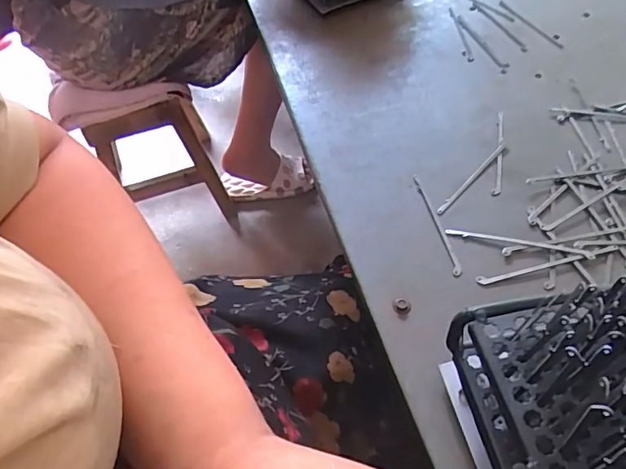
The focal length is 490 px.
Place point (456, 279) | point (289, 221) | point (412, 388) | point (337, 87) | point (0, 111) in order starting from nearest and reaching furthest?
point (0, 111) → point (412, 388) → point (456, 279) → point (337, 87) → point (289, 221)

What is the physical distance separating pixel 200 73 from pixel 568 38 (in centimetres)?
57.0

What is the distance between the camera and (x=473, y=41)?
1.880 ft

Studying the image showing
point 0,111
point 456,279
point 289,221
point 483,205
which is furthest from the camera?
point 289,221

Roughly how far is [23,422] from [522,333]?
22.8 cm

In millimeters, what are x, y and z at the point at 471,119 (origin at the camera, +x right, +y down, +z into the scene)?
(160, -117, 494)

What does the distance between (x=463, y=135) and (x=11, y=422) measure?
45.2 cm

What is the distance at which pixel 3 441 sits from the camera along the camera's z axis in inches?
4.39

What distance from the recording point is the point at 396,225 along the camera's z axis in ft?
1.393

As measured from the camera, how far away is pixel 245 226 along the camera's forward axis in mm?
1084

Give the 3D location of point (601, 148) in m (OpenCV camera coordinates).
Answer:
(0.271, -0.081, 0.459)

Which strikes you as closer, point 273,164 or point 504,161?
point 504,161

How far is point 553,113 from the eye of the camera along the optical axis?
19.33 inches

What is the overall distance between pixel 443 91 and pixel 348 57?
0.123m

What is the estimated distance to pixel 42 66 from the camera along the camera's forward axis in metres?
0.773

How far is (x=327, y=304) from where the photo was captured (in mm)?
455

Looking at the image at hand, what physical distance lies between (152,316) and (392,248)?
225 mm

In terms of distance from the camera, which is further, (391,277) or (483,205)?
(483,205)

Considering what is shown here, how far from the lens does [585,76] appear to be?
53.5 centimetres

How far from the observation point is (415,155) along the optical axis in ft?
1.525

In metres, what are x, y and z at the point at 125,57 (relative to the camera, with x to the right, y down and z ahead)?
(-0.296, -0.280, 0.774)

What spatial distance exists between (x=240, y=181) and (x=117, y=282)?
0.881 m

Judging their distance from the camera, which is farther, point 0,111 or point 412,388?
point 412,388
